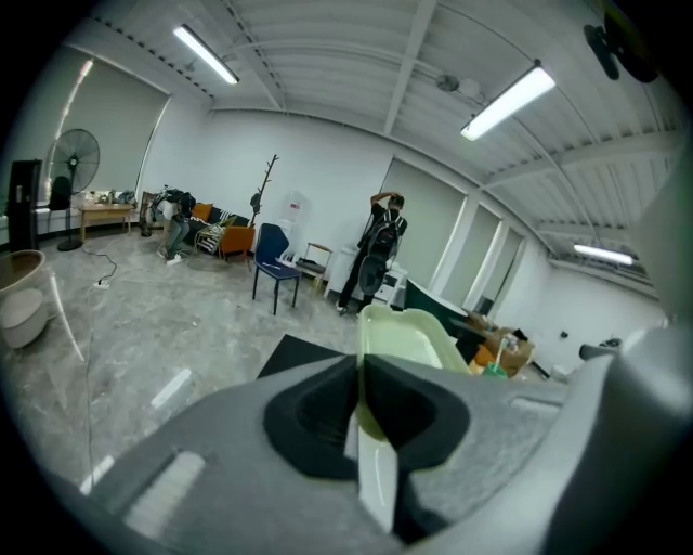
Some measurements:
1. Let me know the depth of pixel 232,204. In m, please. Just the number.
2.45
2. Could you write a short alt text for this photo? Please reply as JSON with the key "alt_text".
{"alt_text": "Fisheye view from a gripper holding a pale yellow-green tray in a white-walled room with chairs, a standing fan and people in the background."}
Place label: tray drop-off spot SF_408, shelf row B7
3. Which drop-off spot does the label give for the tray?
SF_408
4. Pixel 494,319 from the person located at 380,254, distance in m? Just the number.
3.33
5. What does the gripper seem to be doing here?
Holding a pale tray
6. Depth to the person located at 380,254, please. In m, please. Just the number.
1.84
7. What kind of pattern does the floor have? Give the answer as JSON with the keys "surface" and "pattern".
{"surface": "floor", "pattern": "grey marble-like veining"}
